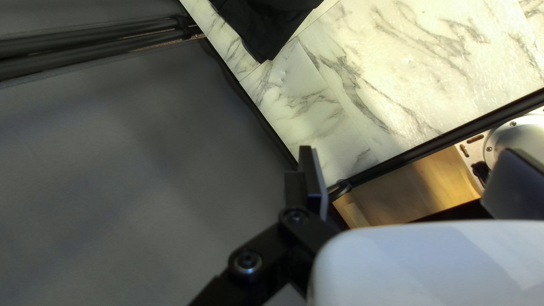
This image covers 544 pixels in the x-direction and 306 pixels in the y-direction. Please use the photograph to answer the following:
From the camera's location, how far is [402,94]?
1.877ft

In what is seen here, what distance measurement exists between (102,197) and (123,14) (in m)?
0.339

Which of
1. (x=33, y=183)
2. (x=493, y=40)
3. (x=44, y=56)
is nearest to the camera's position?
(x=33, y=183)

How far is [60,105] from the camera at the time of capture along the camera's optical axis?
0.383m

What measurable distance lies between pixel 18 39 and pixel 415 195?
0.702 meters

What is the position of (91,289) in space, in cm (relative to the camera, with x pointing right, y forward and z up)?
(-18.5, 31.4, -12.9)

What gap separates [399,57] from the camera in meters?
0.547

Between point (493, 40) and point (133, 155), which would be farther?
point (493, 40)

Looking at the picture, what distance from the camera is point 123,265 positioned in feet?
1.137

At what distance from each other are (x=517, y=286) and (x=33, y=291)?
1.172 feet

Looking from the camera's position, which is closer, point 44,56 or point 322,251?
point 322,251

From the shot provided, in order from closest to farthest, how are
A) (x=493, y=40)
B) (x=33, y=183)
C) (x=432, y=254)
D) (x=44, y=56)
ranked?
(x=432, y=254) < (x=33, y=183) < (x=44, y=56) < (x=493, y=40)

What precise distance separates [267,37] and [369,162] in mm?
326

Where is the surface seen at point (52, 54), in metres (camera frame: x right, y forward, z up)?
(-0.285, 0.400, 0.139)

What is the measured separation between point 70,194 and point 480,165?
0.653 m

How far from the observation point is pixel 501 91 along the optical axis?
1.704 feet

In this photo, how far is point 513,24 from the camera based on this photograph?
476 mm

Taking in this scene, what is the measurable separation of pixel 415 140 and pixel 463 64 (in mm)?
153

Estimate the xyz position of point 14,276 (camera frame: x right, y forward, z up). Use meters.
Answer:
(-0.231, 0.277, -0.102)

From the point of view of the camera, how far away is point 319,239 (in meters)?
0.096

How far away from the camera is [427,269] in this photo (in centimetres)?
7.1

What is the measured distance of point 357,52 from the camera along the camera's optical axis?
566 mm
